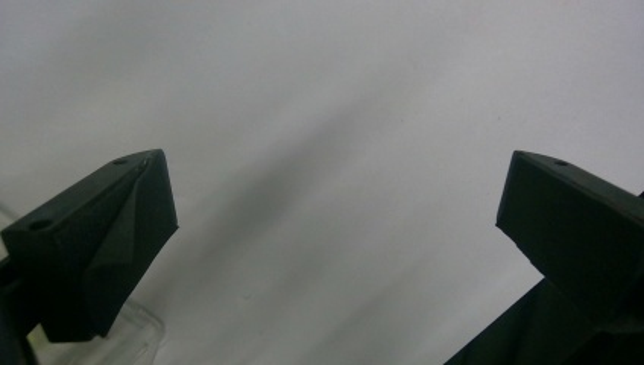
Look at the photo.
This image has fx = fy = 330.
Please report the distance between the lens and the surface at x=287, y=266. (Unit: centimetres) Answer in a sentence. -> The depth of the surface at x=287, y=266 is 16.8 centimetres.
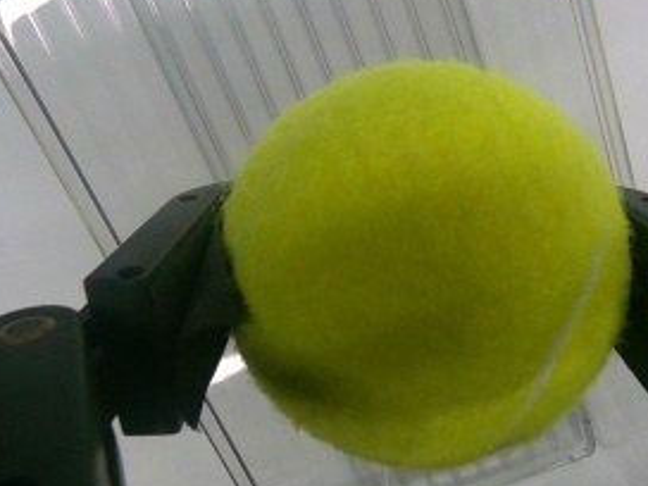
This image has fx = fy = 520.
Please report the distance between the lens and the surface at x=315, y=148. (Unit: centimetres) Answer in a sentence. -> The depth of the surface at x=315, y=148 is 8.4 centimetres.
